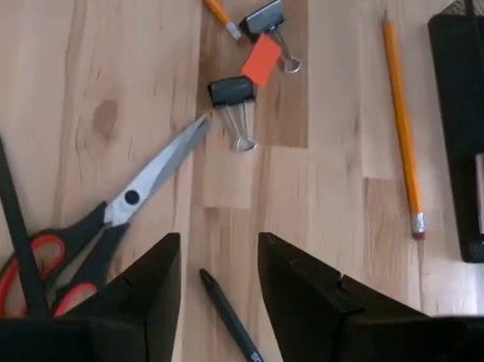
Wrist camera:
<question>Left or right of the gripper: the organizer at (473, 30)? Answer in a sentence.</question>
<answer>Measured against the claw, the organizer at (473, 30) lies right.</answer>
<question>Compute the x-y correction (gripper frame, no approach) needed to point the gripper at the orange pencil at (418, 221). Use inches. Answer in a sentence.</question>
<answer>The alignment correction needed for the orange pencil at (418, 221) in gripper coordinates is 6.3in right and 2.3in down.</answer>
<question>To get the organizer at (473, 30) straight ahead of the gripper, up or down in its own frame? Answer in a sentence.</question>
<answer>In the end effector's frame, the vertical direction toward the organizer at (473, 30) is up.</answer>
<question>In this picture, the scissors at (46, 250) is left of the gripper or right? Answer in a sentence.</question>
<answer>The scissors at (46, 250) is positioned to the gripper's left.</answer>
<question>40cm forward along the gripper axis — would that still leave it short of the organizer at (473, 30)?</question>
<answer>no</answer>
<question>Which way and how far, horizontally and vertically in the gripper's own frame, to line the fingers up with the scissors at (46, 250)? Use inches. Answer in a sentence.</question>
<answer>To line the gripper up with the scissors at (46, 250) in its own frame, it should move 4.3in left and 2.4in down.</answer>
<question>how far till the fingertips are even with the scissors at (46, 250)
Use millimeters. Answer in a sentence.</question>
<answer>The remaining forward travel before the fingers are even with the scissors at (46, 250) is 98mm.</answer>
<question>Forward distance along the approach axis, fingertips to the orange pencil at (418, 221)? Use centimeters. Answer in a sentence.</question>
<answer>Along the gripper's pointing direction, the orange pencil at (418, 221) lies ahead of the fingertips by 13.3cm.</answer>
